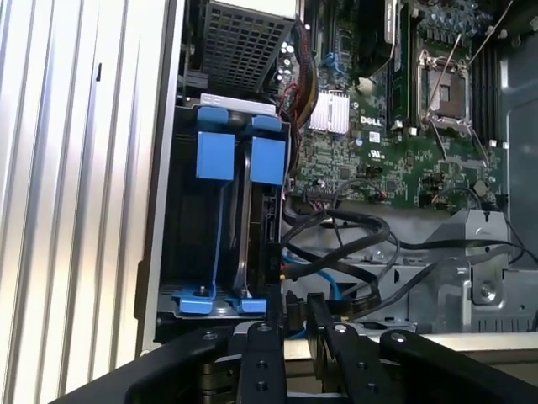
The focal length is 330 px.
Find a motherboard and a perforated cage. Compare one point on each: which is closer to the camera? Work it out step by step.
Motherboard: pixel (414, 138), depth ≈ 38.1 cm
Perforated cage: pixel (244, 38), depth ≈ 21.4 cm
Compare the depths: 21.4 < 38.1
Closer: perforated cage
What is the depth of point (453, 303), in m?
0.225
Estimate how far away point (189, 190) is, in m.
0.323
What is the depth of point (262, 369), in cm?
8.6
